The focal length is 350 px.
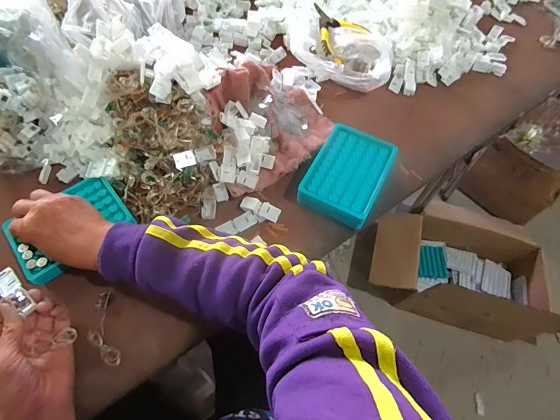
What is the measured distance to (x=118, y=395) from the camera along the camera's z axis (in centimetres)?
35.7

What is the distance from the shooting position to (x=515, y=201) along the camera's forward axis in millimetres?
1225

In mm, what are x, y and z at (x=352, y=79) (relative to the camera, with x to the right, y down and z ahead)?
(113, -206, 553)

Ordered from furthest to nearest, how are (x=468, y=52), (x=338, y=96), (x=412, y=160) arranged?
(x=468, y=52), (x=338, y=96), (x=412, y=160)

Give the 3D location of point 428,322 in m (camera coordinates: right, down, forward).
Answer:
(0.491, 0.374, 1.181)

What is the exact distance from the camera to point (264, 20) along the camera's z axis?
0.669 metres

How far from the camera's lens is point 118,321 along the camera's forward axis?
0.392m

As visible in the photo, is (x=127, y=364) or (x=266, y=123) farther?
(x=266, y=123)

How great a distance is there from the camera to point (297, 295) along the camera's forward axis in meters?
0.280

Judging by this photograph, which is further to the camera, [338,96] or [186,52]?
[338,96]

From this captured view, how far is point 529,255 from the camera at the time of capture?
1.154 metres

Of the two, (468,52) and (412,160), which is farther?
(468,52)

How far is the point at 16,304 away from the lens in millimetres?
326

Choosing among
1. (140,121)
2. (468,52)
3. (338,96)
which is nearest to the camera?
(140,121)

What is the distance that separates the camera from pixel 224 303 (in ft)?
1.042

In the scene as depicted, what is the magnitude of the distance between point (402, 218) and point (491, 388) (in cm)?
57.7

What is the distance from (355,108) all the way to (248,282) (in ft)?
1.364

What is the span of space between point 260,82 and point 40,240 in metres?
0.384

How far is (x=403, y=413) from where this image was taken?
176mm

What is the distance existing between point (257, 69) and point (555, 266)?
4.479ft

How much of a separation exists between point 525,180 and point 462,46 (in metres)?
0.707

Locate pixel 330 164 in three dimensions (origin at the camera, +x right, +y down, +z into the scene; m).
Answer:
(0.070, -0.063, 0.487)

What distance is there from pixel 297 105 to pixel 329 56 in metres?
0.121
